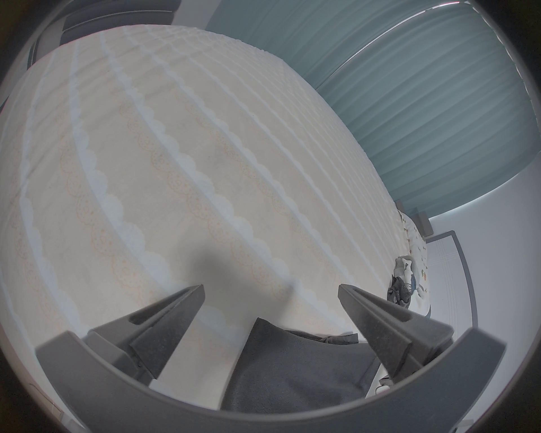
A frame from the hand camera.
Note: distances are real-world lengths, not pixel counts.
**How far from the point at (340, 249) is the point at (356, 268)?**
6.3 centimeters.

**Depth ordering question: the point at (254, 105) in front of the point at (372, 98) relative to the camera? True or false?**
True.

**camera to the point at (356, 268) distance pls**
24.3 centimeters.

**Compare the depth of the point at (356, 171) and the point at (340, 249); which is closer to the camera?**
The point at (340, 249).

